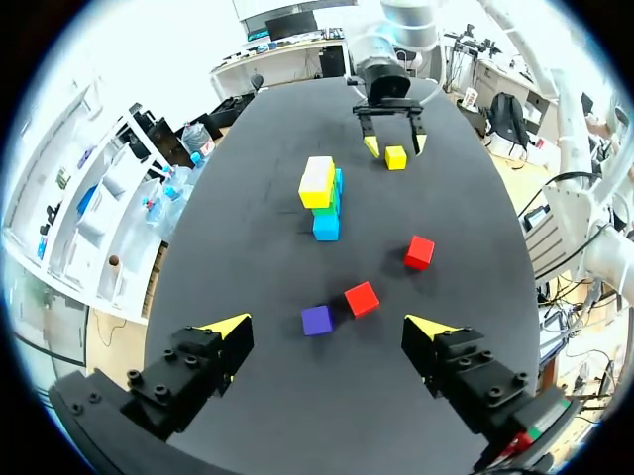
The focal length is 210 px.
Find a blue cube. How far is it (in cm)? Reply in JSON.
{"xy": [324, 223], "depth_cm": 27.3}
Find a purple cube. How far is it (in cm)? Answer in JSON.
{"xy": [315, 319], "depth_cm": 22.0}
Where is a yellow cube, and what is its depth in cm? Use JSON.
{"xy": [318, 178], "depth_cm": 23.4}
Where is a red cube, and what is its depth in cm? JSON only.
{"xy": [419, 256], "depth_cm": 23.5}
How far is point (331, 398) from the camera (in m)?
0.20
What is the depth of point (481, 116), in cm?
122.3
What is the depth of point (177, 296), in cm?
29.1
